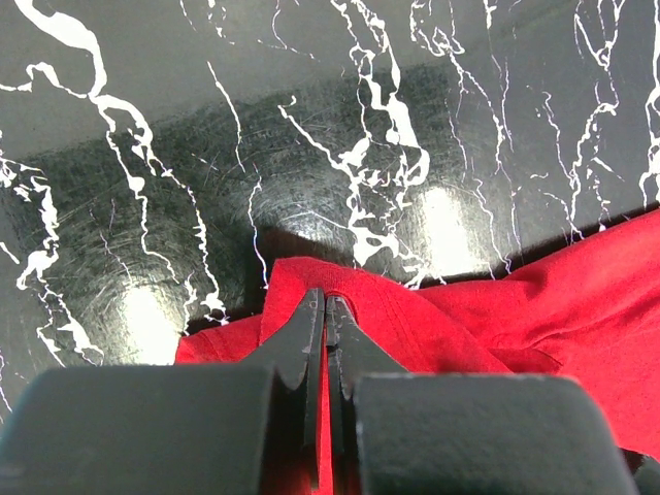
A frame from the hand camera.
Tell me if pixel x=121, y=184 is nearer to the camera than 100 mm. nope
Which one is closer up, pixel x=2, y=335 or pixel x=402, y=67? pixel x=2, y=335
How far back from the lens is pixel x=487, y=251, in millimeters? 251 mm
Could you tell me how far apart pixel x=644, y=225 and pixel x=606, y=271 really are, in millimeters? 45 mm
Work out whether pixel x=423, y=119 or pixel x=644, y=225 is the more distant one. pixel x=644, y=225
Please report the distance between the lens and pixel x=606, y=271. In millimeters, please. 262 mm
